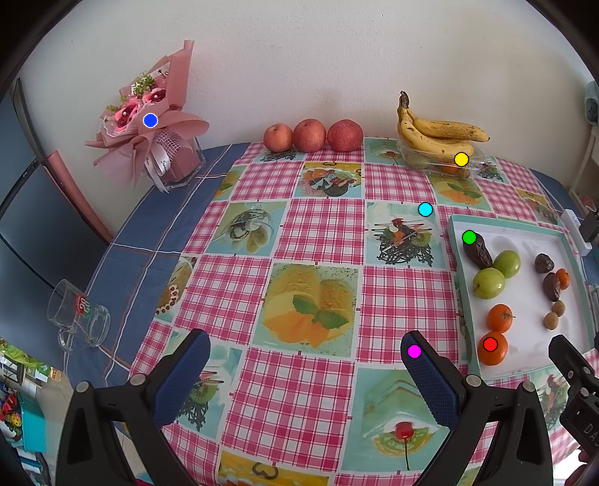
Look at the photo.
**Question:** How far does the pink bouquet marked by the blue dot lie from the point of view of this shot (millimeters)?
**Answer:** 282

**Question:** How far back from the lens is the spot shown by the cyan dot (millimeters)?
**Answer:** 318

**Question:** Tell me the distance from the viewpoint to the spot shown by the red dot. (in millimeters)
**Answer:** 170

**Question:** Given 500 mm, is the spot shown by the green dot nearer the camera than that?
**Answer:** yep

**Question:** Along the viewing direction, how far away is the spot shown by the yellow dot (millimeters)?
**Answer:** 305

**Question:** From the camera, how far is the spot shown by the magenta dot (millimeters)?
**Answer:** 88

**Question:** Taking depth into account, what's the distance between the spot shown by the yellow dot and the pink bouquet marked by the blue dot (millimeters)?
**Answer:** 557

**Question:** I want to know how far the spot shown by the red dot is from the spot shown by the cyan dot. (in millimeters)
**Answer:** 226

